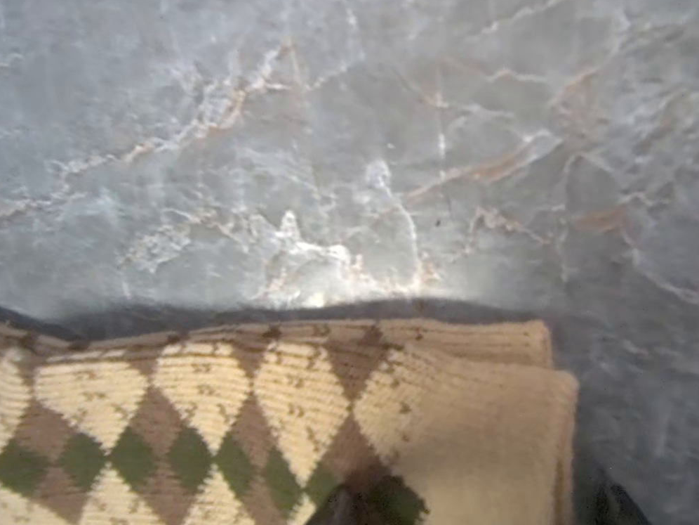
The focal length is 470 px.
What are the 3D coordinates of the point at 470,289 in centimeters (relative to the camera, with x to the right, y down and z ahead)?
(2.4, 0.5, 9.1)

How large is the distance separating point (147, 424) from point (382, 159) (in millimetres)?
83

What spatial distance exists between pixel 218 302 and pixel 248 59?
0.05 meters

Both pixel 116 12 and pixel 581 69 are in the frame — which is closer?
pixel 581 69

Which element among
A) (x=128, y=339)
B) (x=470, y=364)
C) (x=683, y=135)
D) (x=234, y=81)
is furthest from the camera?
(x=128, y=339)

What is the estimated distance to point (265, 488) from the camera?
0.376ft

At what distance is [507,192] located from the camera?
84 mm

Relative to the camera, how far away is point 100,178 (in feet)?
0.45

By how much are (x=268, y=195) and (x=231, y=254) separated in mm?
17

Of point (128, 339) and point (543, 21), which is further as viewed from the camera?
point (128, 339)

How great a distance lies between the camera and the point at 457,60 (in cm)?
8.4

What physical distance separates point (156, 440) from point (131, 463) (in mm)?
11

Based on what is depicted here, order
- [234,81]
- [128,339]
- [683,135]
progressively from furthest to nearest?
[128,339] > [234,81] > [683,135]

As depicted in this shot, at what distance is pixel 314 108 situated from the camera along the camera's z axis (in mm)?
101

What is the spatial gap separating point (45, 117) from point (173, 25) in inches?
1.84

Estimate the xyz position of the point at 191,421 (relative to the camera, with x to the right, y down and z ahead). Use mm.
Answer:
(-34, 34, 123)

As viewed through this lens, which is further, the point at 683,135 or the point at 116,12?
the point at 116,12

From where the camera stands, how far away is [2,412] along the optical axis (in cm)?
15.1

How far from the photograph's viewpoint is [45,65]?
0.14m

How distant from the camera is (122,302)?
14.2 centimetres

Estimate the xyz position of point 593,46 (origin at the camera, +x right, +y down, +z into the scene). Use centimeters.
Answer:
(4.1, -3.4, 7.1)

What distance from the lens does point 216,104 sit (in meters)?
0.11

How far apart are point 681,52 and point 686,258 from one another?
3.2 centimetres
